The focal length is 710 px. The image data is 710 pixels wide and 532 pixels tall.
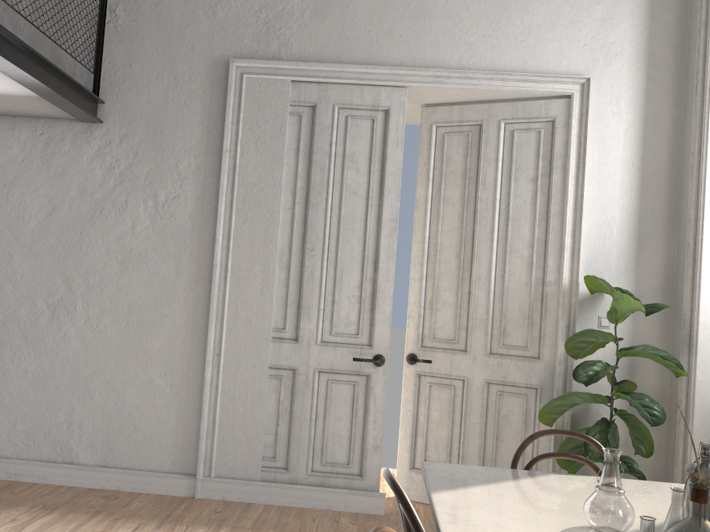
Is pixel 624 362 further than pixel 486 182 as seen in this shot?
No

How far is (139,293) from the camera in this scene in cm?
475

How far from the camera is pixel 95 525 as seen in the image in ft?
13.0

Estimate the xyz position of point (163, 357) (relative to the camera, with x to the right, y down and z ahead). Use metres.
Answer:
(-1.28, 0.61, 4.73)

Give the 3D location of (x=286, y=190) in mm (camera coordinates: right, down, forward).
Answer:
(-461, -512, 4799)

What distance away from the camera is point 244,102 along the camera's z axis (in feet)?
15.8

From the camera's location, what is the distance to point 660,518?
2.13 metres

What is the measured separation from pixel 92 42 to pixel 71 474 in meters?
2.93

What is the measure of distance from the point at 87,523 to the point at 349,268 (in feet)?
7.24

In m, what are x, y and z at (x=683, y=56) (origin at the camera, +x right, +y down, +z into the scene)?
(2.14, -1.36, 4.72)

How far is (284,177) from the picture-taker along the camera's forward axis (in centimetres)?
481

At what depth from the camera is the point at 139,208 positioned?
4788 millimetres

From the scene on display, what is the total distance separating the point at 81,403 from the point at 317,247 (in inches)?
74.9

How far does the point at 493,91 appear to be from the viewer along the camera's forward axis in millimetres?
4784

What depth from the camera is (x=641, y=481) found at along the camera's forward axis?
261 cm

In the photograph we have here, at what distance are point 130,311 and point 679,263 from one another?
358 cm

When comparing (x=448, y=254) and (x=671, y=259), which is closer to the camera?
(x=671, y=259)

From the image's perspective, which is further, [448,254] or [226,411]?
[448,254]

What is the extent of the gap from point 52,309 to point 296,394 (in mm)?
1750

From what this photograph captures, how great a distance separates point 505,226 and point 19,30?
11.8 feet

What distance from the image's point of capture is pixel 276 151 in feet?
15.7
